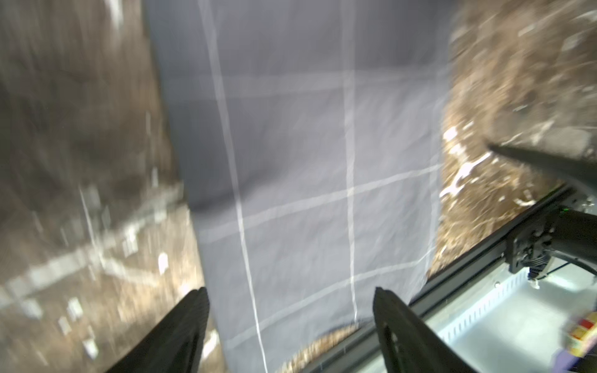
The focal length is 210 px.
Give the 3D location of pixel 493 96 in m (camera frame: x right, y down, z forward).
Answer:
(0.219, -0.089, 0.229)

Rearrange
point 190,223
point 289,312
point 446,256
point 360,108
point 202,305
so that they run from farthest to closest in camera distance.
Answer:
1. point 446,256
2. point 289,312
3. point 360,108
4. point 190,223
5. point 202,305

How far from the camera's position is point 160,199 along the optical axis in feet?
0.44

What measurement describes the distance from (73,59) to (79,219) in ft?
0.27

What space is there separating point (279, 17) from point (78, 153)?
0.14 m

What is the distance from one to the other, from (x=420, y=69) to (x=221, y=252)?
22.0cm

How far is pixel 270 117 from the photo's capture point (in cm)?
14.6

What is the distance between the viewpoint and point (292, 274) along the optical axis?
0.18 m

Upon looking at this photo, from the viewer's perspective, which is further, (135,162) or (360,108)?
(360,108)

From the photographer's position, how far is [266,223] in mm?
163

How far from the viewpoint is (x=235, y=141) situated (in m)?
0.14

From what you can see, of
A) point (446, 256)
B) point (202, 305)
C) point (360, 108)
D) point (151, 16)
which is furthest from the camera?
point (446, 256)

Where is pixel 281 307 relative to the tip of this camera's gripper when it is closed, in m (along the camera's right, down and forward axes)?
(-0.011, 0.054, 0.091)

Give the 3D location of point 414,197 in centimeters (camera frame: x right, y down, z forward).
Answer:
(12.5, 1.5, 21.8)

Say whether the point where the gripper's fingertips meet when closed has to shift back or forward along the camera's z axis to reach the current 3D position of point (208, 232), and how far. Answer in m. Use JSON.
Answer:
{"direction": "forward", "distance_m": 0.055}

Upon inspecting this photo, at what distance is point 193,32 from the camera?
0.397ft

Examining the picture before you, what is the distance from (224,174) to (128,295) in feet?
0.33

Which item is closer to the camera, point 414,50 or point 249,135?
point 249,135

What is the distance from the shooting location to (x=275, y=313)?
186 millimetres

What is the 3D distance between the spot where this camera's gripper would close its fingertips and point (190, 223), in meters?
0.09

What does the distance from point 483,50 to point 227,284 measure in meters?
0.32

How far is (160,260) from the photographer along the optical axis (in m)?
0.14

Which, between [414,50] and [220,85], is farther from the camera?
[414,50]

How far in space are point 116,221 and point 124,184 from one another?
0.074 feet

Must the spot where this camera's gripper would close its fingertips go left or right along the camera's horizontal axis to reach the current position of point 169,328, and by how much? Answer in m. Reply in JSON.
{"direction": "left", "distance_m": 0.044}

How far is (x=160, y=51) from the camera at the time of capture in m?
0.12

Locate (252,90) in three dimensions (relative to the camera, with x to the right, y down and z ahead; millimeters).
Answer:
(-28, -56, 138)
